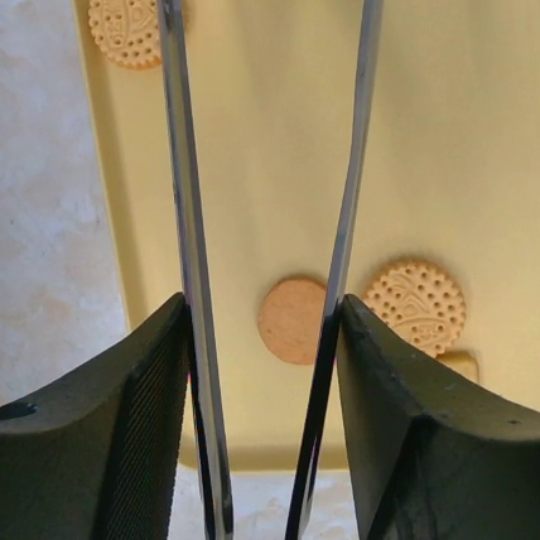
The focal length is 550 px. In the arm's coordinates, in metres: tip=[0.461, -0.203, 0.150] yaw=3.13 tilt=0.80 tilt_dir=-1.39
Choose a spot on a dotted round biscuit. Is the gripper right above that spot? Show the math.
Dotted round biscuit: at (413, 297)
Where the gripper would land: (309, 255)
Error right in the picture ≈ 0.049 m
Error up in the picture ≈ -0.016 m
Picture right, in the arm's axes = (cos(yaw), sin(yaw)) = (cos(3.13), sin(3.13)) = (-1.000, 0.012)
Picture up, in the arm's axes = (-sin(yaw), cos(yaw)) = (-0.012, -1.000)
Move = error right · picture right + error up · picture up = 0.049 · (-1.000, 0.012) + (-0.016) · (-0.012, -1.000) = (-0.049, 0.017) m
Goal = tip + move = (0.461, -0.203) + (-0.049, 0.017) = (0.412, -0.186) m
Length of the move = √((-0.049)² + 0.017²) = 0.052 m
Lined up (within 0.02 m)? 0.052 ≥ 0.02, so no
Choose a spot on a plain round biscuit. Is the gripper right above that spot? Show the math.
Plain round biscuit: at (289, 312)
Where the gripper would land: (309, 255)
Error right in the picture ≈ -0.009 m
Error up in the picture ≈ -0.028 m
Picture right, in the arm's axes = (cos(yaw), sin(yaw)) = (cos(3.13), sin(3.13)) = (-1.000, 0.012)
Picture up, in the arm's axes = (-sin(yaw), cos(yaw)) = (-0.012, -1.000)
Move = error right · picture right + error up · picture up = -0.009 · (-1.000, 0.012) + (-0.028) · (-0.012, -1.000) = (0.009, 0.028) m
Goal = tip + move = (0.461, -0.203) + (0.009, 0.028) = (0.470, -0.175) m
Length of the move = √(0.009² + 0.028²) = 0.029 m
Lined up (within 0.02 m)? 0.029 ≥ 0.02, so no
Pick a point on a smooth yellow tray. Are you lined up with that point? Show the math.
Smooth yellow tray: at (472, 205)
Where the gripper would land: (309, 255)
Error right in the picture ≈ 0.076 m
Error up in the picture ≈ 0.026 m
Picture right, in the arm's axes = (cos(yaw), sin(yaw)) = (cos(3.13), sin(3.13)) = (-1.000, 0.012)
Picture up, in the arm's axes = (-sin(yaw), cos(yaw)) = (-0.012, -1.000)
Move = error right · picture right + error up · picture up = 0.076 · (-1.000, 0.012) + 0.026 · (-0.012, -1.000) = (-0.076, -0.025) m
Goal = tip + move = (0.461, -0.203) + (-0.076, -0.025) = (0.385, -0.228) m
Length of the move = √((-0.076)² + (-0.025)²) = 0.080 m
Lined up (within 0.02 m)? 0.080 ≥ 0.02, so no
